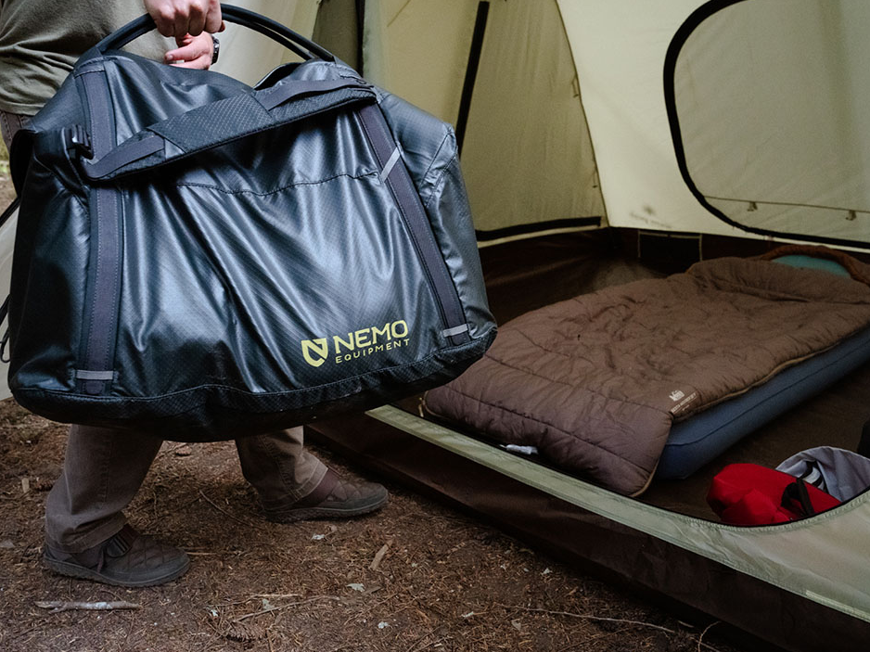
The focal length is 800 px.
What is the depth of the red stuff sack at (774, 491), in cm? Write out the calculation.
Edge pixels: (707, 501), (840, 502)
Real size ≈ 29.2 cm
Size in pixels = √((840 - 707)² + (502 - 501)²) = 133 px
Distance from the camera = focal length · real size / size in pixels = 800 · 29.2 / 133 = 175.6 cm
